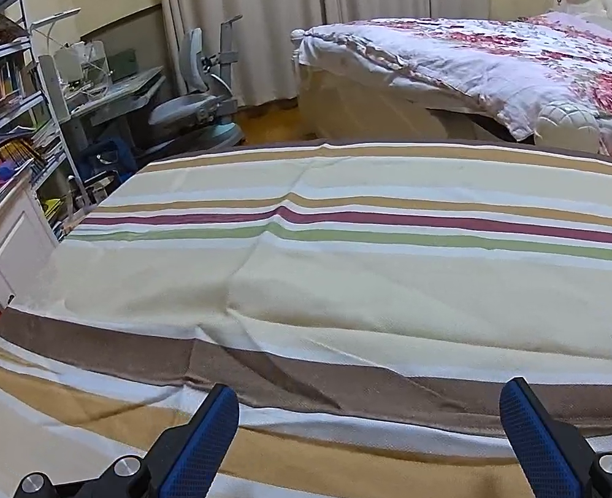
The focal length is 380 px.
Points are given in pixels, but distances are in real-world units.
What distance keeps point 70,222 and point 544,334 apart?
147.2cm

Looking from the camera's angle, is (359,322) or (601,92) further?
(601,92)

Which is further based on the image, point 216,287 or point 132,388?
point 216,287

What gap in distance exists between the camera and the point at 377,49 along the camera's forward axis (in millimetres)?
866

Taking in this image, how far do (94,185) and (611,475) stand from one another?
5.606 feet

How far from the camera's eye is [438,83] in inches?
24.00

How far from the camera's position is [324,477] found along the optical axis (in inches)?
4.72

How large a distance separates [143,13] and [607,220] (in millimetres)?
2817

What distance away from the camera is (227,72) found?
2.018m

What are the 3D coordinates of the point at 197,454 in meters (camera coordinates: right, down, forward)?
(-0.029, 0.050, 0.081)

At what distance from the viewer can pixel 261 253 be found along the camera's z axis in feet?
0.755

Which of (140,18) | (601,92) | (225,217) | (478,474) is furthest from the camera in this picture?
(140,18)

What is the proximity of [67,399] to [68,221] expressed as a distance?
132.0 centimetres

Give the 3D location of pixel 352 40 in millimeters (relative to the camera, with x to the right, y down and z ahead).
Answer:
(117, -645, 1031)

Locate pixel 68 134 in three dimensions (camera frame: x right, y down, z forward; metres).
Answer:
(-1.204, -0.588, 1.547)

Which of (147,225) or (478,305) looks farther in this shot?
(147,225)

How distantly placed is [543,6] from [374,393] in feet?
10.645

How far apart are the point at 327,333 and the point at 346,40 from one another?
1.162 metres

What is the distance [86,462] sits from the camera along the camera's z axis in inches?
5.40

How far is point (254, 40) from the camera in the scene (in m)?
2.312

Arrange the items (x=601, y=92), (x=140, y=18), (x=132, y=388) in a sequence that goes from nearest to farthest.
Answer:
1. (x=132, y=388)
2. (x=601, y=92)
3. (x=140, y=18)

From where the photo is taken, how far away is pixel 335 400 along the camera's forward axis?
14.5 cm

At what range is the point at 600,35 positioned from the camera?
52.95 inches
